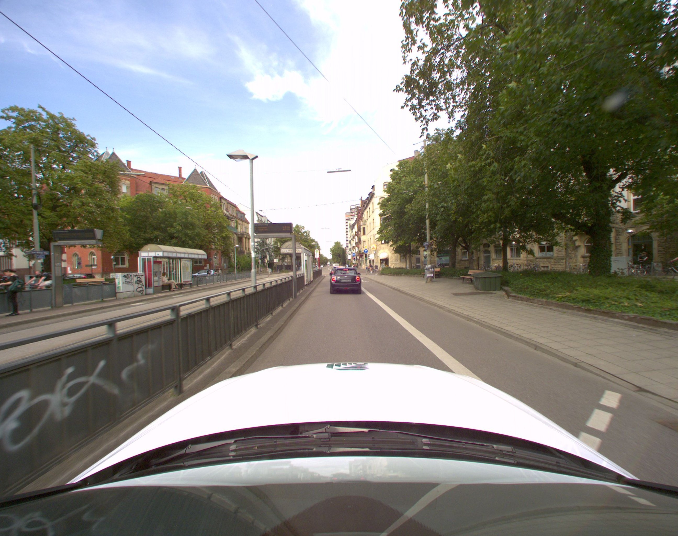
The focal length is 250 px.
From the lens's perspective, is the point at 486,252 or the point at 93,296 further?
the point at 486,252

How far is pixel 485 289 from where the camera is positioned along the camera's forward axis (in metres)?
11.8

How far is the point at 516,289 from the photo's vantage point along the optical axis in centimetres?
932

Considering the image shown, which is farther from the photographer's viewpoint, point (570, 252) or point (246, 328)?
point (570, 252)

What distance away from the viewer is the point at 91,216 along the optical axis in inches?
867

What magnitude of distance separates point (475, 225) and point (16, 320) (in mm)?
23786

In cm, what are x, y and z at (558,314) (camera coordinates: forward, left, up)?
(649, -548, -122)

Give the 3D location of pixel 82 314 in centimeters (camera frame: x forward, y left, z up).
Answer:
(915, 943, -172)

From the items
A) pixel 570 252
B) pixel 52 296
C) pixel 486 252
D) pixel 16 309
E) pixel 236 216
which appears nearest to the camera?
pixel 16 309

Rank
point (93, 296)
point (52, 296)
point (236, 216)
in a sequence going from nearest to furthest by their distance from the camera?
point (52, 296)
point (93, 296)
point (236, 216)

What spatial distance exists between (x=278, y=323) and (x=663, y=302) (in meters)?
8.58

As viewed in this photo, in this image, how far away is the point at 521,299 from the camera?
8.54m

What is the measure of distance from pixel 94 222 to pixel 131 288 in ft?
46.5

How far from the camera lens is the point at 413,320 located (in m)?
7.10

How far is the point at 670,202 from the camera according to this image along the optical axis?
5647 millimetres

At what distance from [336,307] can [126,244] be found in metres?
28.6

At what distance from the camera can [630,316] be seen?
5385mm

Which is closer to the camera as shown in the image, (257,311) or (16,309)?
(257,311)

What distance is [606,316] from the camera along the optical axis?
19.0ft

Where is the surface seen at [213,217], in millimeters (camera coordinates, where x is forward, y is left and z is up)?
(43928, 22554, 8331)

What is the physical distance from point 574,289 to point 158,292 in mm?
20276

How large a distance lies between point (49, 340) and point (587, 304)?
13022mm

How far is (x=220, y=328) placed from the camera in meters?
3.92
